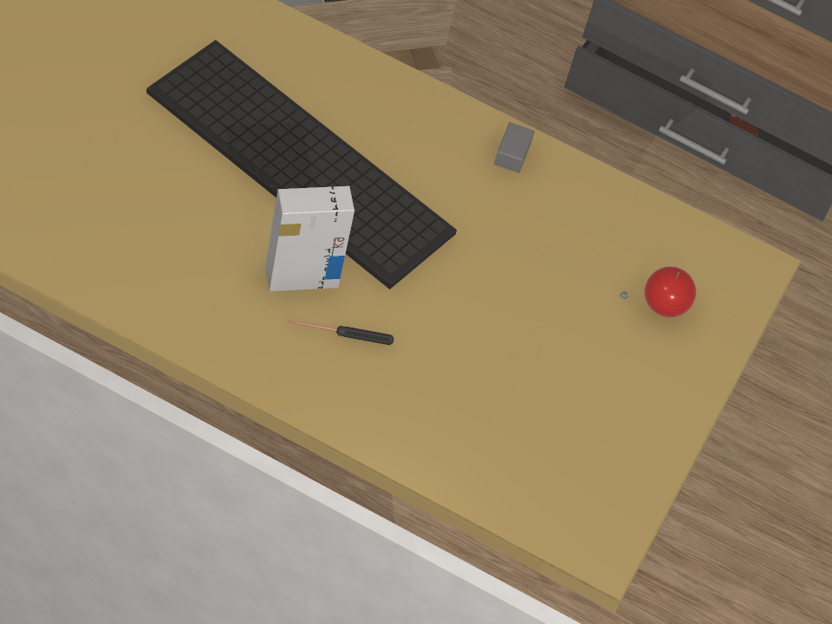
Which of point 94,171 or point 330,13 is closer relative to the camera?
point 94,171

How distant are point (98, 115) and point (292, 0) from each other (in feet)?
3.907

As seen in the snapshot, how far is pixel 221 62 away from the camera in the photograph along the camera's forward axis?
2.914 m

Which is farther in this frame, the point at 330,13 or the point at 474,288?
the point at 330,13

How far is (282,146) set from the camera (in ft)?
9.325

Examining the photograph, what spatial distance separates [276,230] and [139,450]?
0.361m

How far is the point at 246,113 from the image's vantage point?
287.0 centimetres

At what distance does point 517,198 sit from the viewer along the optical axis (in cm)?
287.5

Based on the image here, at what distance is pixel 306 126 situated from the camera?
2869 mm

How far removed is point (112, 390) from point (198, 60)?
684mm

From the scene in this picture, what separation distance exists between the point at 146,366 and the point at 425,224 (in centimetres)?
100.2

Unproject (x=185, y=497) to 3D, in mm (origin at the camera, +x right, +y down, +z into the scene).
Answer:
(-261, 210, 2461)

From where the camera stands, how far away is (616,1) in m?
4.136

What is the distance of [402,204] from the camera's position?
2.818 metres

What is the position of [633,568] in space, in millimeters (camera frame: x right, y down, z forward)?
(258, 303, 2575)

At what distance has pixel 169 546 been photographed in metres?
2.563
